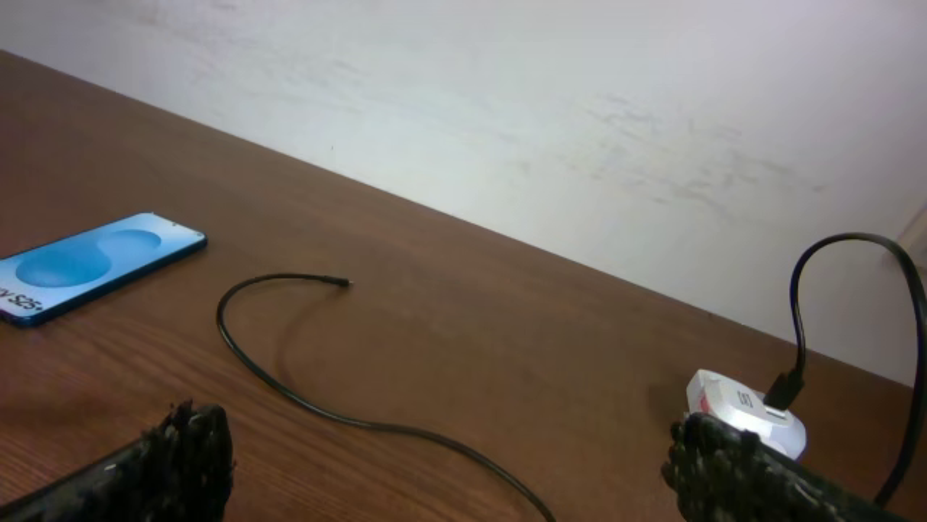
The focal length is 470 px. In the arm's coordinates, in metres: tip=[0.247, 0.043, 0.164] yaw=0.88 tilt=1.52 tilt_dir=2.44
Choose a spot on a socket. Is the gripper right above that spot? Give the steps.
Socket: at (732, 402)
Going straight down, the gripper lands: below the picture
Error right in the picture ≈ 0.234 m
Error up in the picture ≈ 0.186 m
Picture right, in the arm's axes = (cos(yaw), sin(yaw)) = (cos(0.88), sin(0.88)) = (0.637, 0.771)
Picture up, in the arm's axes = (-sin(yaw), cos(yaw)) = (-0.771, 0.637)
Move = error right · picture right + error up · picture up = 0.234 · (0.637, 0.771) + 0.186 · (-0.771, 0.637) = (0.006, 0.299) m
New position = tip + move = (0.247, 0.043) + (0.006, 0.299) = (0.253, 0.342) m
Distance to move = √(0.006² + 0.299²) = 0.299 m
Lined up (within 0.02 m)? 0.299 ≥ 0.02, so no
